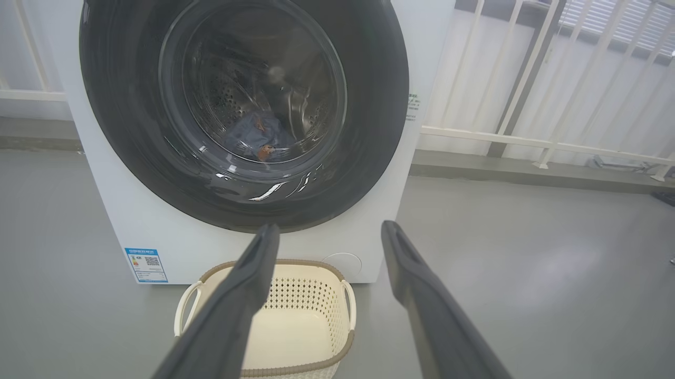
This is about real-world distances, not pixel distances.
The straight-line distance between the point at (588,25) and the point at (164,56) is 166.2 cm.
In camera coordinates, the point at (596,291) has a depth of 74.4 cm.
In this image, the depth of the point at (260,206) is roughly 47.3 cm.
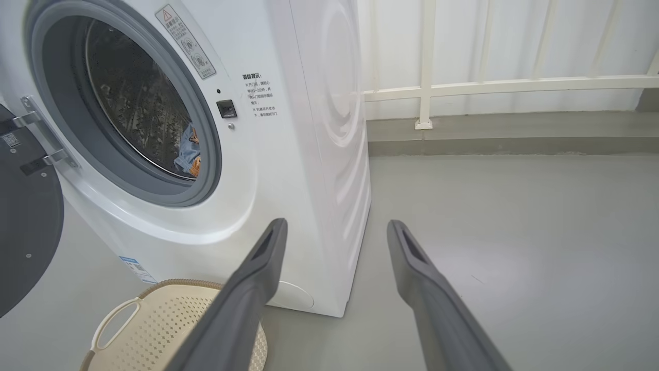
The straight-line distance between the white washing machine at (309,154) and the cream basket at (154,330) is 52.2 cm.
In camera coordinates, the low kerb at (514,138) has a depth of 96.1 cm.
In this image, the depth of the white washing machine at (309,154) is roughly 32.3 cm.
